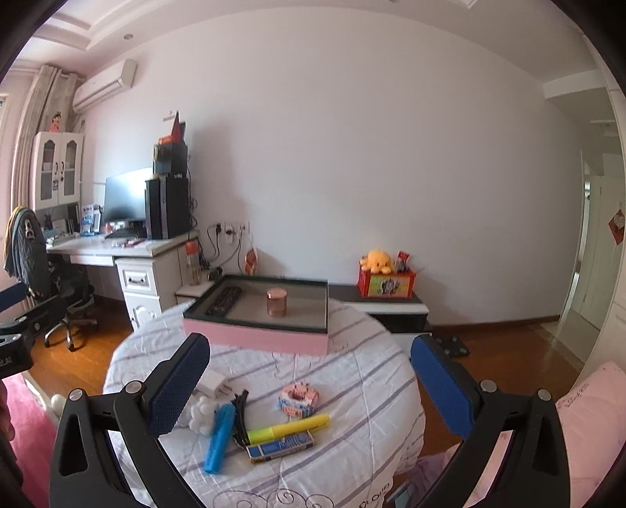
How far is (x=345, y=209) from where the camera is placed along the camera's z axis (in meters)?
1.481

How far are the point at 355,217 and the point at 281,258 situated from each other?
21.74 inches

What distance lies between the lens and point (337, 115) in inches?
51.52

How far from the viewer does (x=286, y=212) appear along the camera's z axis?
149.6cm

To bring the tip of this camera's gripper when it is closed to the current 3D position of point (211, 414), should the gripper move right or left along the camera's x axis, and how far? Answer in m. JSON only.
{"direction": "left", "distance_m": 0.118}

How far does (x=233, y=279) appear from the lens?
2.090ft

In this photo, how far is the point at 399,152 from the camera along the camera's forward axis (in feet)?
4.462

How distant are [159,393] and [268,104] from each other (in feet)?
5.464

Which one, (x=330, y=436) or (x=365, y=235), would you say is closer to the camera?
(x=330, y=436)

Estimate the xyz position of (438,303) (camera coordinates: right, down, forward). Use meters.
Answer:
(0.999, 0.270, 1.651)

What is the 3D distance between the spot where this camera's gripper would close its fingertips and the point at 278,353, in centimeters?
31.9

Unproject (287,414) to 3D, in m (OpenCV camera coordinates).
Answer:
(-0.028, 0.199, 0.284)

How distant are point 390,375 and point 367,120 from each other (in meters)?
1.496

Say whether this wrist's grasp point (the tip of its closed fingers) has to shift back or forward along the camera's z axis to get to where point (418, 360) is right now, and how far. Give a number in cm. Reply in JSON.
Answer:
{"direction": "back", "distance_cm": 3.1}

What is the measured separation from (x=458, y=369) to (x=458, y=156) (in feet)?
5.942

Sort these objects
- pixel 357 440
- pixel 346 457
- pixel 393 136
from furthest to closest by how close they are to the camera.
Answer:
pixel 393 136
pixel 357 440
pixel 346 457

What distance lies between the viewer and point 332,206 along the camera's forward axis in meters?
1.480

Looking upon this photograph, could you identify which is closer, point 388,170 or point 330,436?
point 330,436

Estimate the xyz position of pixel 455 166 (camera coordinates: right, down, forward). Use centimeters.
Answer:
(103.2, -71.5, 135.7)

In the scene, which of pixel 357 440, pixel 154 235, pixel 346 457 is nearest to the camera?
pixel 346 457

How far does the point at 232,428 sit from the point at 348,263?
1.407 m

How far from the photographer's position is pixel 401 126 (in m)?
1.305

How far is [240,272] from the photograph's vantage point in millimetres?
1605

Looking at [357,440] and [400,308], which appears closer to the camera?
[357,440]

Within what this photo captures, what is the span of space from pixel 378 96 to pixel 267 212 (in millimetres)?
1093

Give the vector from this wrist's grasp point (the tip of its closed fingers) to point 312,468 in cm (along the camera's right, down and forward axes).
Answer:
(0.4, 18.8, 7.1)

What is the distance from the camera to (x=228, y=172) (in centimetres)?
142.8
